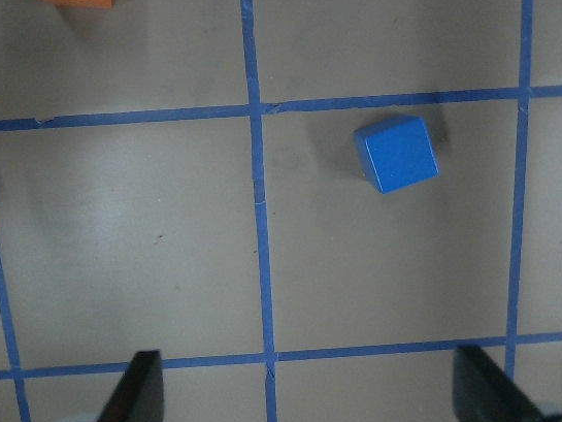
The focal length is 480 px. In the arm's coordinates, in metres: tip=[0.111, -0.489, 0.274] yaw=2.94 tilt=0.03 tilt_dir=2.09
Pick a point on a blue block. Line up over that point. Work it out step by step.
Blue block: at (394, 147)
Spot straight below the gripper: (276, 207)
Offset right in the image ≈ 0.092 m
Offset up in the image ≈ 0.055 m
Image right, in the arm's axes = (cos(yaw), sin(yaw)) = (cos(2.94), sin(2.94)) = (-0.980, 0.200)
Image up, in the arm's axes = (-sin(yaw), cos(yaw)) = (-0.200, -0.980)
Move = offset right · image right + offset up · image up = 0.092 · (-0.980, 0.200) + 0.055 · (-0.200, -0.980) = (-0.101, -0.035) m
New position = tip + move = (0.111, -0.489) + (-0.101, -0.035) = (0.010, -0.524) m
Length of the move = √((-0.101)² + (-0.035)²) = 0.107 m
Already lined up (within 0.02 m)? 0.107 ≥ 0.02, so no
